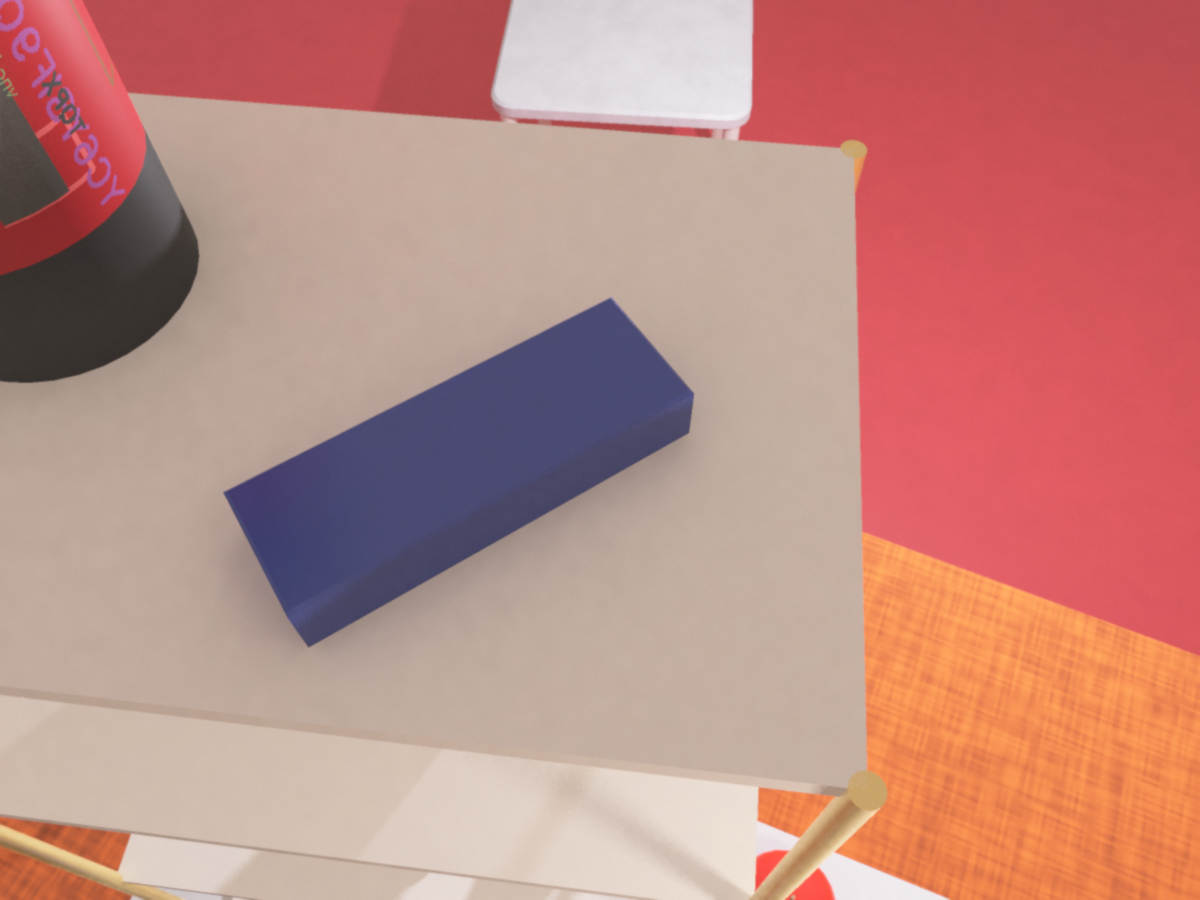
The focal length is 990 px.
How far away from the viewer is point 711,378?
26.6 cm

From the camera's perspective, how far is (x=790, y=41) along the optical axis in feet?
8.106

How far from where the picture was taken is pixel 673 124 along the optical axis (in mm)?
1659

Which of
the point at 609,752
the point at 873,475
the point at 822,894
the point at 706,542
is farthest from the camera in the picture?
the point at 873,475

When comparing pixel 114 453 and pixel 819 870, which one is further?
pixel 819 870

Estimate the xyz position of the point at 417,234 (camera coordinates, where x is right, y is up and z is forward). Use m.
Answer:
(-0.054, 0.064, 0.294)

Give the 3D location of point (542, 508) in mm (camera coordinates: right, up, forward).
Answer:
(-14, -14, 240)

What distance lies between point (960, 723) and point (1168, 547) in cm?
116.7

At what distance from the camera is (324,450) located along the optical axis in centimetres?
23.1

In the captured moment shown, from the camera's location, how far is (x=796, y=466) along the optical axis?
0.251 meters

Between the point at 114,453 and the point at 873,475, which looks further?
the point at 873,475

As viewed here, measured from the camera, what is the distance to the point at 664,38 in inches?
68.81

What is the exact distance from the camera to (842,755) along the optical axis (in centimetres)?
21.3

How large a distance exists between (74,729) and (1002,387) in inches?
71.41

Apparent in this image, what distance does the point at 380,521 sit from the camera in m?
0.221

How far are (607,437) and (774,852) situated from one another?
558mm

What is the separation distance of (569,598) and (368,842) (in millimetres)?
208
